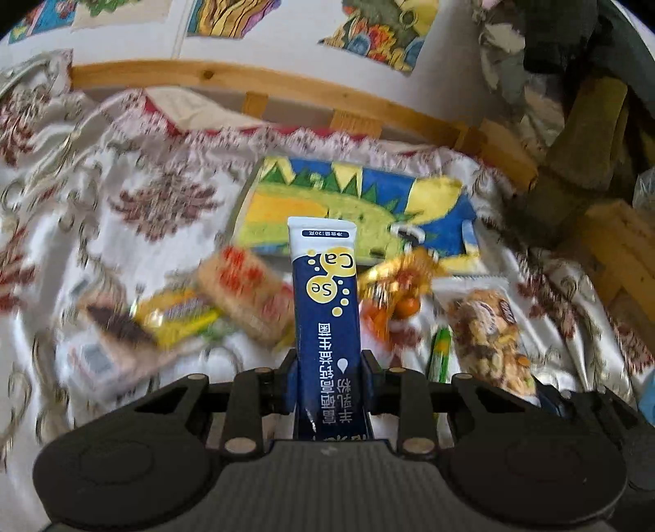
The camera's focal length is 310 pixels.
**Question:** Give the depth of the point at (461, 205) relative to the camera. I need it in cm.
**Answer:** I'd estimate 46.9 centimetres.

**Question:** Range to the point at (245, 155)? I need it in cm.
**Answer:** It's about 48.7 centimetres away.

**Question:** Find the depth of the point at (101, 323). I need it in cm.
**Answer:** Maybe 19.5 centimetres.

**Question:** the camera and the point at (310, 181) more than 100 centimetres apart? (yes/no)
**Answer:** no

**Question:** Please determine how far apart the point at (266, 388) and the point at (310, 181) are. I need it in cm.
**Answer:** It comes to 43.2 centimetres.

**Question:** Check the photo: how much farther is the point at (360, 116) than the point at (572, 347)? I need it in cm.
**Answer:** The point at (360, 116) is 28.1 centimetres farther back.

